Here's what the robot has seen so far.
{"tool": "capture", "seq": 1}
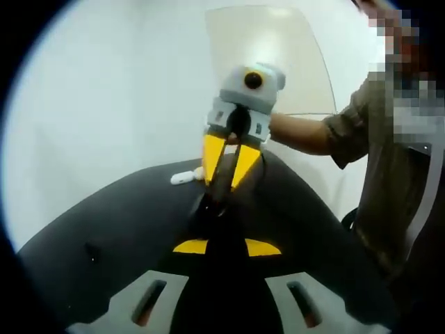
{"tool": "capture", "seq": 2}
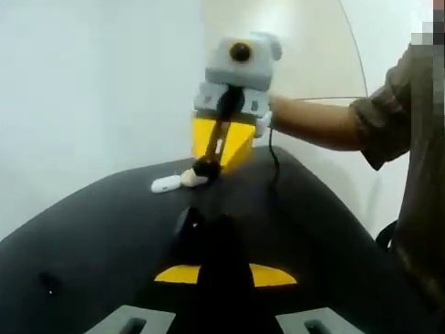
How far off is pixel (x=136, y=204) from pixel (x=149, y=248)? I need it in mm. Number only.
154

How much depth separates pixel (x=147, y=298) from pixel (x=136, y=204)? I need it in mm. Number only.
241

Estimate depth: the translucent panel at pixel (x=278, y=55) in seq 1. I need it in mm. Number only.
524

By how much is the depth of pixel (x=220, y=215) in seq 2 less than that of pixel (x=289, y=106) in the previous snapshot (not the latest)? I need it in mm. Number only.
388

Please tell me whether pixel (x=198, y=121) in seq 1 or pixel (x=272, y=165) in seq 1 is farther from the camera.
pixel (x=198, y=121) in seq 1

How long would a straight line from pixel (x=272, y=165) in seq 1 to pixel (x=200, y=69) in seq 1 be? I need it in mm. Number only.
569

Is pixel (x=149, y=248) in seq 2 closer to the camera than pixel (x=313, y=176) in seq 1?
yes

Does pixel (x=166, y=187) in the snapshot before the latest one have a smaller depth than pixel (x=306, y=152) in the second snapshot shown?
yes

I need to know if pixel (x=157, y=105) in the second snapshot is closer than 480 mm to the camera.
no

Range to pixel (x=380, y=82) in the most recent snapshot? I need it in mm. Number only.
557

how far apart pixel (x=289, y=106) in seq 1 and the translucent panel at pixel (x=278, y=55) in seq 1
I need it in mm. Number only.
274

